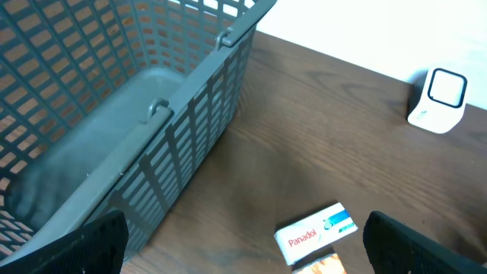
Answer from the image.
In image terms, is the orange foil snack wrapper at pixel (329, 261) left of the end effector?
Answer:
Nope
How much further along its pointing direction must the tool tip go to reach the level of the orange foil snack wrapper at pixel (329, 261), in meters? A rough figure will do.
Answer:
0.18 m in the pointing direction.
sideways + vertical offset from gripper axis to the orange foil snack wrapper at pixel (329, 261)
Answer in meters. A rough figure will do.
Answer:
Shift 0.13 m right and 0.26 m down.
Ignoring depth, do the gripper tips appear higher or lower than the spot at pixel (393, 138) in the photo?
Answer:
In the photo, the gripper tips appear lower than the spot at pixel (393, 138).
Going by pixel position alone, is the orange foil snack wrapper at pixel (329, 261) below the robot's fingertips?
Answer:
Yep.
